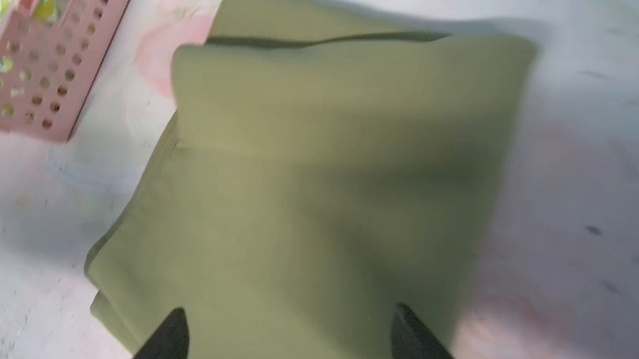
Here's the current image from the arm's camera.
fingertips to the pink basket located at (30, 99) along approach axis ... 18.6 centimeters
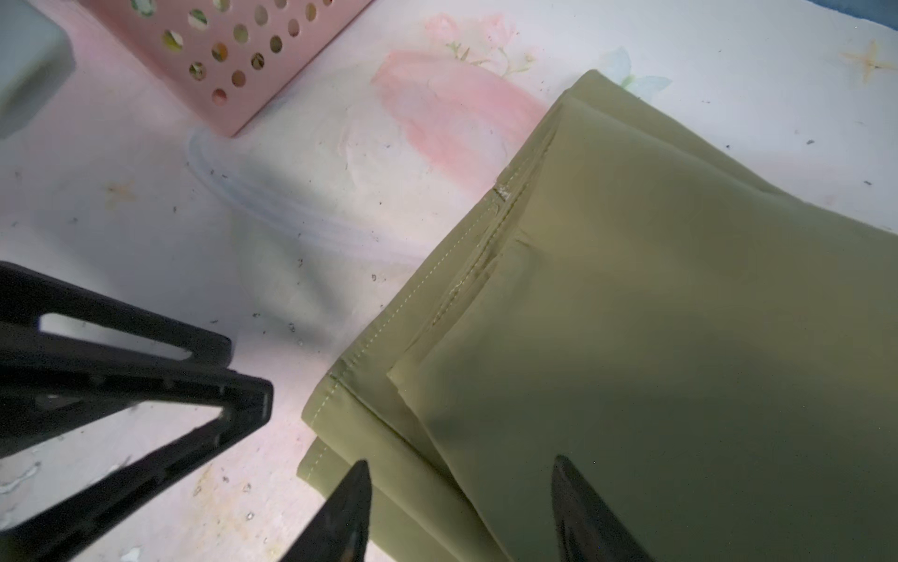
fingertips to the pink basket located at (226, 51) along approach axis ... 14.4 centimeters
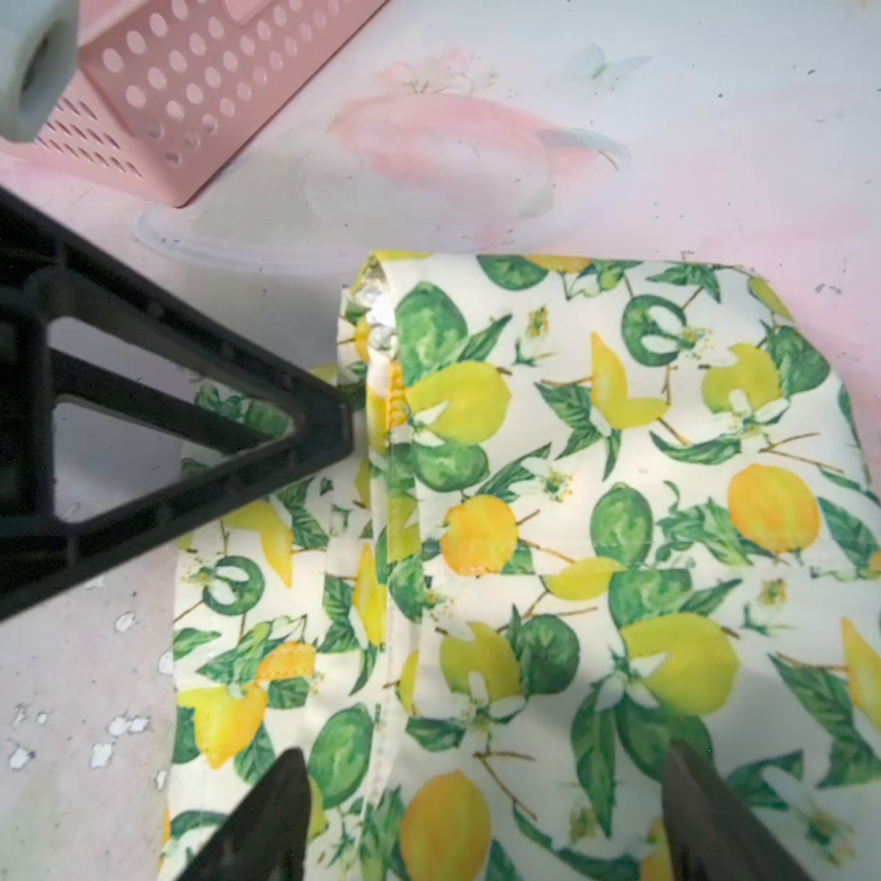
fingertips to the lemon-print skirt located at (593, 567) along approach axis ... 5.2 centimeters
